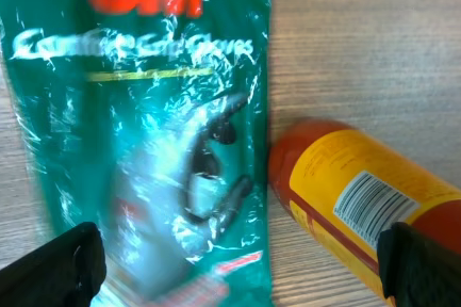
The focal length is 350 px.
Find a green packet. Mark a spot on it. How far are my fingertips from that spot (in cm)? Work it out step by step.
Where the fingertips would meet: pixel (243, 240), depth ≈ 9.5 cm
Green packet: pixel (129, 5), depth ≈ 17.6 cm
Ahead = object depth − fingertip depth = 17.6 − 9.5 = 8.1 cm
Right of the fingertips ≈ -5.9 cm
Down from the fingertips ≈ -9.1 cm
Distance = √(ahead² + right² + down²) = √(8.1² + (-5.9)² + (-9.1)²) = 13.5 cm
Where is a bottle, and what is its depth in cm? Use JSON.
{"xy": [350, 188], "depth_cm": 13.5}
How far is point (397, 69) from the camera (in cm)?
23.1
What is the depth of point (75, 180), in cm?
18.9
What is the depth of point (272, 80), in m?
0.213
